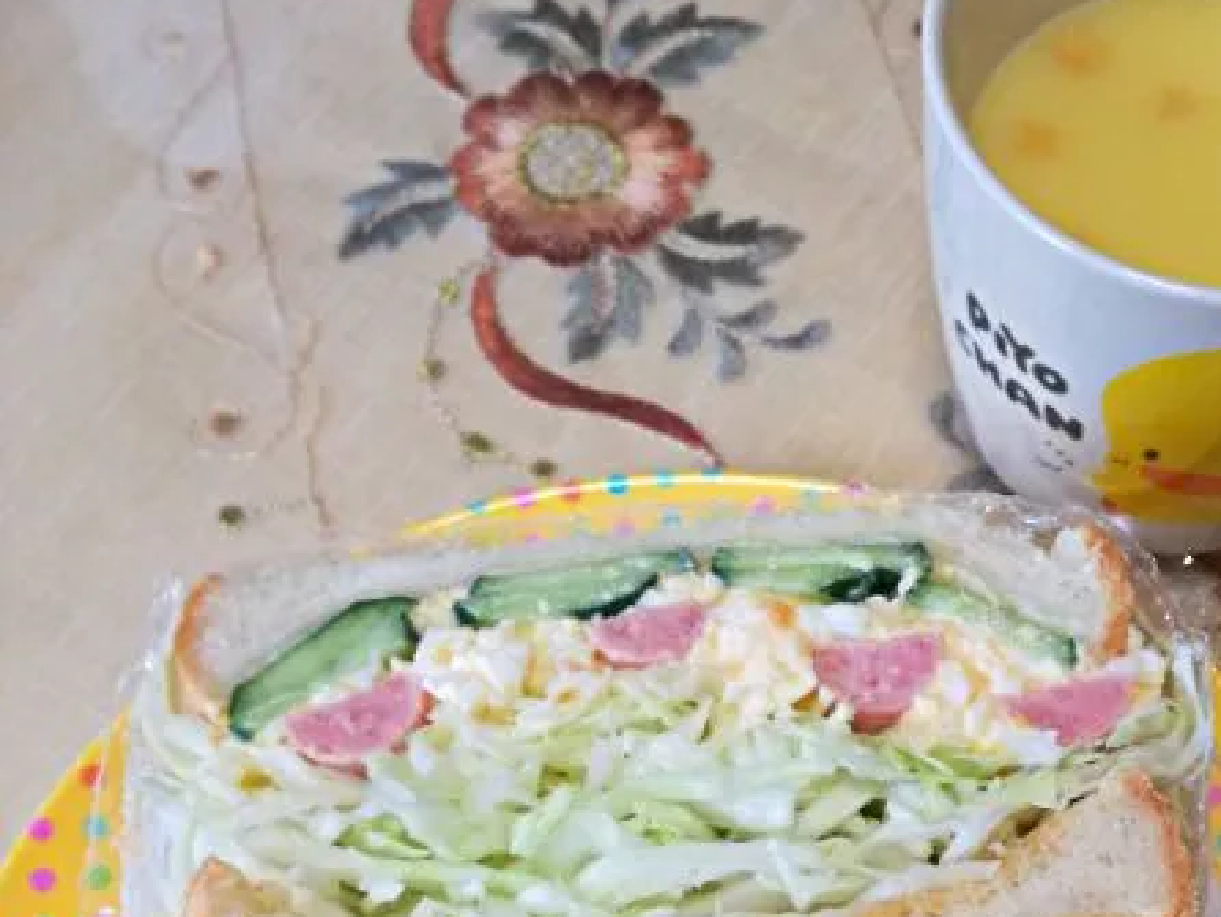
**Question:** Between the spot at [661, 387] and the shredded cabbage at [625, 800], which is further from where the shot was taken?
A. the spot at [661, 387]
B. the shredded cabbage at [625, 800]
**Answer:** A. the spot at [661, 387]

**Question:** How far does the spot at [639, 866] lie from the point of view of this shot?
A. 184 millimetres
B. 97 millimetres
C. 350 millimetres
D. 51 millimetres
**Answer:** C. 350 millimetres

**Question:** The spot at [455, 12] is how far from the camera?
A. 900 millimetres
B. 443 millimetres
**Answer:** B. 443 millimetres

